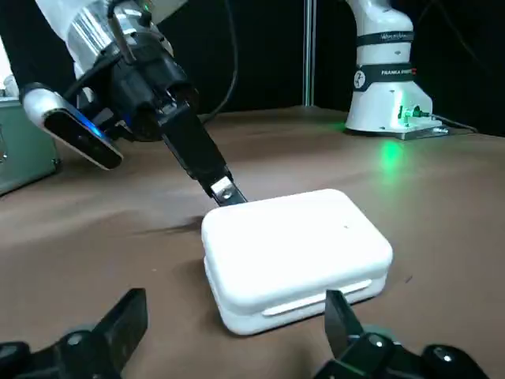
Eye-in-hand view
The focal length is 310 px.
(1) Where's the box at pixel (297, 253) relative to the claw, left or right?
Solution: right
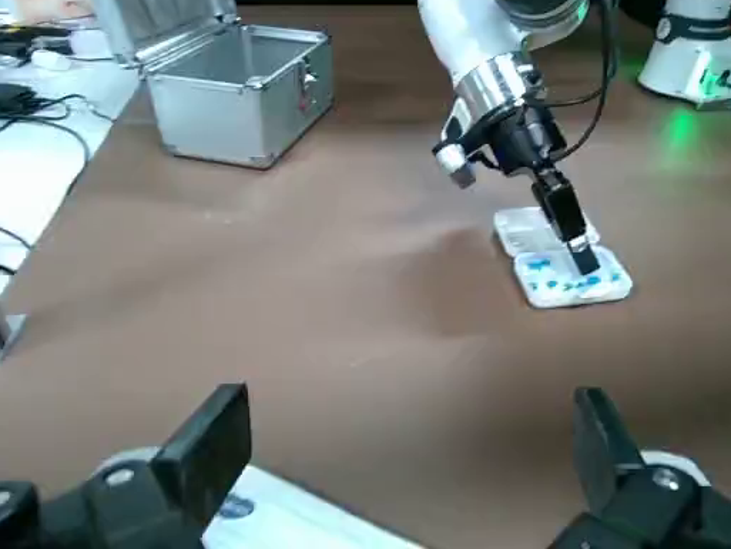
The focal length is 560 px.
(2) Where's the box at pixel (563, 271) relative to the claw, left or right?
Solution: right
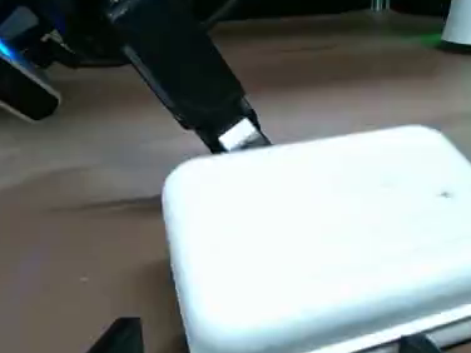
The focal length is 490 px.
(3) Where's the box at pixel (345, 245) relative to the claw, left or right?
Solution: right
